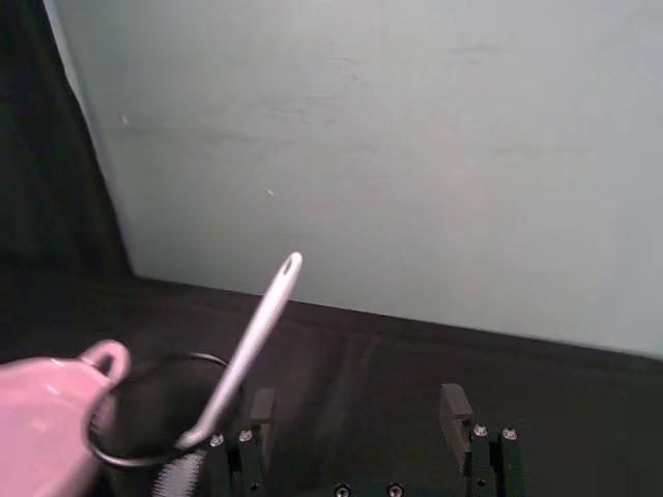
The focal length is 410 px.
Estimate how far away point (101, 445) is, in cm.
22.5
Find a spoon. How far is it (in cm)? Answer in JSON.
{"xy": [259, 330], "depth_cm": 24.0}
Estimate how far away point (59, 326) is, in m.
0.494
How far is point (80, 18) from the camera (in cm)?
77.9
